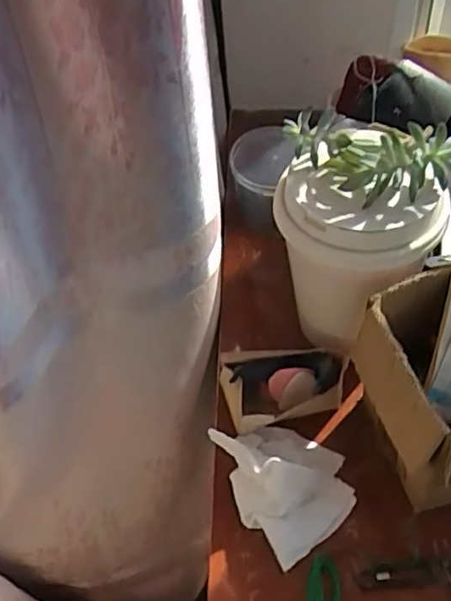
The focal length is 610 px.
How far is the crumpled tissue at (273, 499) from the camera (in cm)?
53.6
